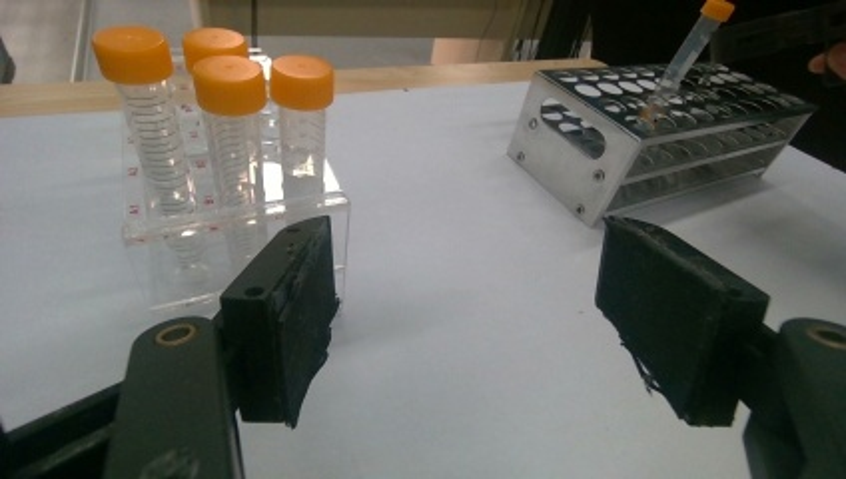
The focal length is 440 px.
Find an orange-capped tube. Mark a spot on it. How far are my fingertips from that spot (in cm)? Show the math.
Where the fingertips would meet: at (460, 246), depth ≈ 11.2 cm
Orange-capped tube: at (206, 42), depth ≈ 14.3 cm
Ahead = object depth - fingertip depth = 14.3 - 11.2 = 3.1 cm
Right of the fingertips ≈ -8.2 cm
Down from the fingertips ≈ -6.7 cm
Total distance = √(ahead² + right² + down²) = √(3.1² + (-8.2)² + (-6.7)²) = 11.0 cm
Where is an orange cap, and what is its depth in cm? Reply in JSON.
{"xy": [130, 44], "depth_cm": 13.3}
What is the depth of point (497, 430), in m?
0.189
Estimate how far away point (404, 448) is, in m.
0.176
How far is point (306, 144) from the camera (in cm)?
15.5
